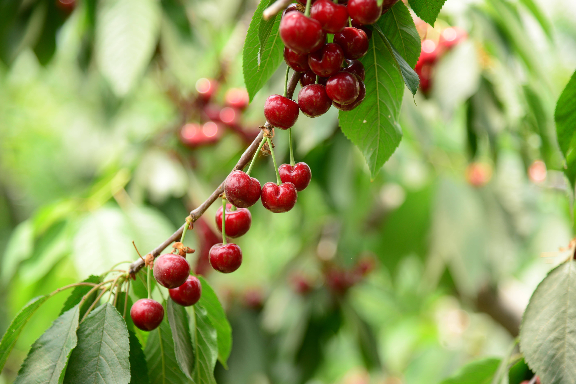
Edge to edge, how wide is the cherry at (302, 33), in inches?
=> 1
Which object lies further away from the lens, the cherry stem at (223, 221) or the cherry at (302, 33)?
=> cherry stem
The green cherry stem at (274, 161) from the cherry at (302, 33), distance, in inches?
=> 3
